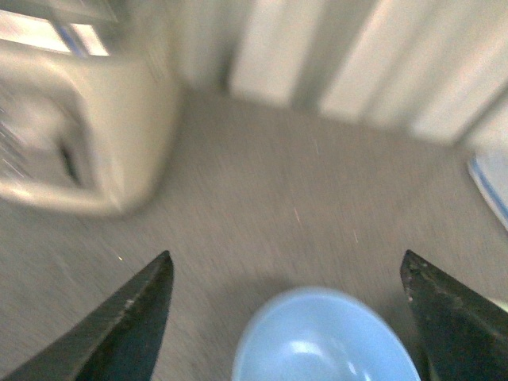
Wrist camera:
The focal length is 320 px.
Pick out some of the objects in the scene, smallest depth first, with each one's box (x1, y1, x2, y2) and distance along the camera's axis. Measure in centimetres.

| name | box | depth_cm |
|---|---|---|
| light blue bowl | [232, 288, 420, 381] | 25.3 |
| white curtain | [183, 0, 508, 149] | 47.7 |

